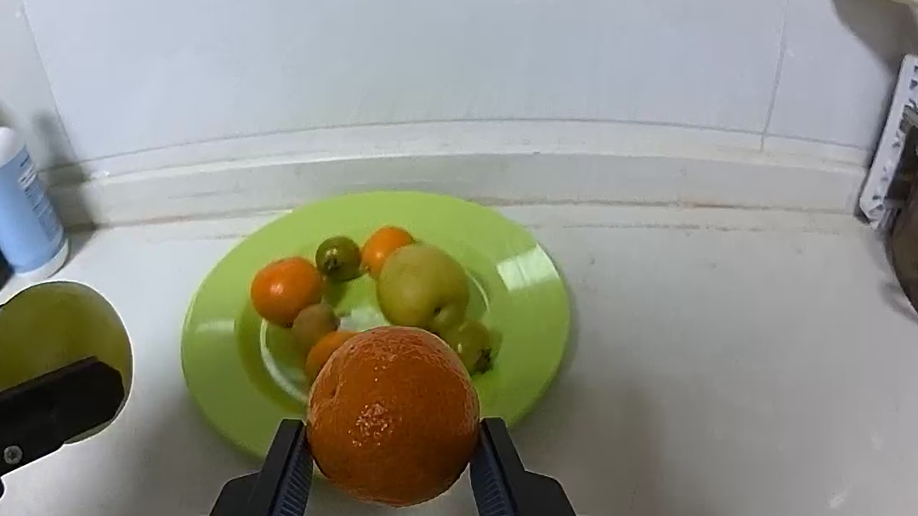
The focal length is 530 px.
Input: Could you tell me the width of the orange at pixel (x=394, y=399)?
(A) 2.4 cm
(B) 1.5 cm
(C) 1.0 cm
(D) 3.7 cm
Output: D
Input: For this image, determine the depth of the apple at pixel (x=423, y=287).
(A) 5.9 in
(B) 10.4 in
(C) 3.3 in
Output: B
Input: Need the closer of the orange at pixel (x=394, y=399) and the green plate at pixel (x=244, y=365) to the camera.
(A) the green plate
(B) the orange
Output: B
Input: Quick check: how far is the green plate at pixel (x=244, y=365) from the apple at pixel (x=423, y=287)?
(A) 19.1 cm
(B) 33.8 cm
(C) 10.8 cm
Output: C
